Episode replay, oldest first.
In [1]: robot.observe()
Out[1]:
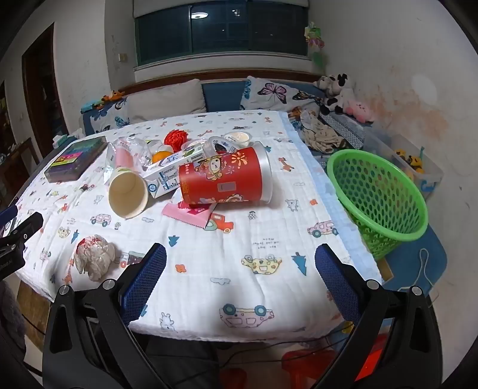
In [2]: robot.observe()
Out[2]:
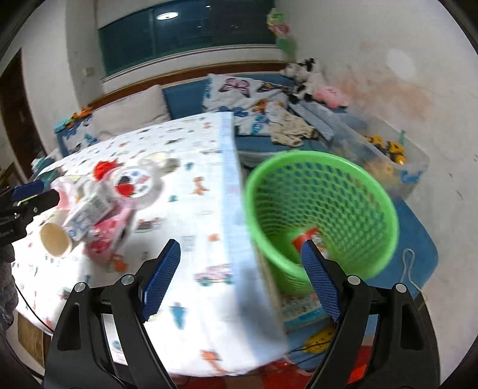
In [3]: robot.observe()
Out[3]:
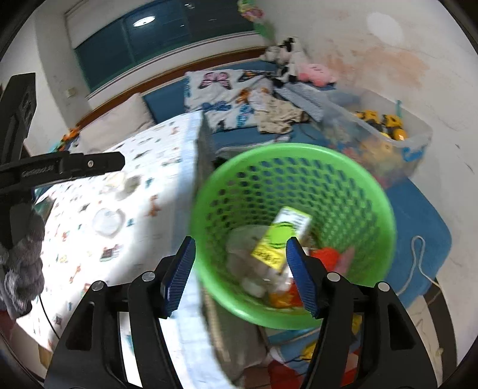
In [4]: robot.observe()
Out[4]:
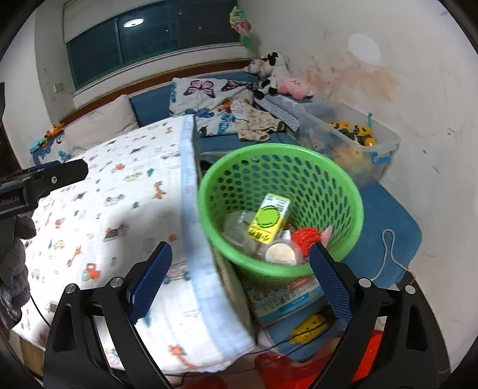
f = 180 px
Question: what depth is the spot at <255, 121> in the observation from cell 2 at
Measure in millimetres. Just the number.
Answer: 1107

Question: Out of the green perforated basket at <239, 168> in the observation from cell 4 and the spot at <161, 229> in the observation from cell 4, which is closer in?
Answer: spot at <161, 229> in the observation from cell 4

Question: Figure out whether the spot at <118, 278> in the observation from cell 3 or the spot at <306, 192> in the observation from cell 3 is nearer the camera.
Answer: spot at <118, 278> in the observation from cell 3

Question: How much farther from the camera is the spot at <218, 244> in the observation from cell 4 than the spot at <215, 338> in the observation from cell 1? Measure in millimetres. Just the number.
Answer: 76

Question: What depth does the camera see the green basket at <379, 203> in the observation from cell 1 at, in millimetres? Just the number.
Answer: 414

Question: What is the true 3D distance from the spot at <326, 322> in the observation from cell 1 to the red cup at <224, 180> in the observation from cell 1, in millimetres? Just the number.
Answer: 213

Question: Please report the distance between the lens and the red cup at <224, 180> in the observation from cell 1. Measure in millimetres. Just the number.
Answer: 230

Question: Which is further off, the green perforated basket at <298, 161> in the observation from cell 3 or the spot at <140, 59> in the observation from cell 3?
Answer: spot at <140, 59> in the observation from cell 3

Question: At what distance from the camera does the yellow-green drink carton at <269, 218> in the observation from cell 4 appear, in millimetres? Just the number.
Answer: 340

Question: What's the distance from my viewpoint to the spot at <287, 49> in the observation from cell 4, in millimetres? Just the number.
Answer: 1011

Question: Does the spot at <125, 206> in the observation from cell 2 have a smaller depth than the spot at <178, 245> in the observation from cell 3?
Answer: No

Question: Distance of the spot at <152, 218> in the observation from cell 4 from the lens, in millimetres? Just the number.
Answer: 272

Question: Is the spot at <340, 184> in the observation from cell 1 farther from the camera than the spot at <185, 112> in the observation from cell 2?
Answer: No

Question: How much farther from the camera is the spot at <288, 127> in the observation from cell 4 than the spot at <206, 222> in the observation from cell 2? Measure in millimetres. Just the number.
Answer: 773

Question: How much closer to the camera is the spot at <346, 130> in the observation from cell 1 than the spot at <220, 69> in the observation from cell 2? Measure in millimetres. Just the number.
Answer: 305

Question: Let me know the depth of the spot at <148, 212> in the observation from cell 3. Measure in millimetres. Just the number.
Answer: 280

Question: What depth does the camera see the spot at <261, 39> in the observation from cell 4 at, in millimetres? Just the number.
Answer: 1243

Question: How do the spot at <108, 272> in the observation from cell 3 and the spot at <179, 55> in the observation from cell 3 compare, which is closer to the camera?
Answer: spot at <108, 272> in the observation from cell 3

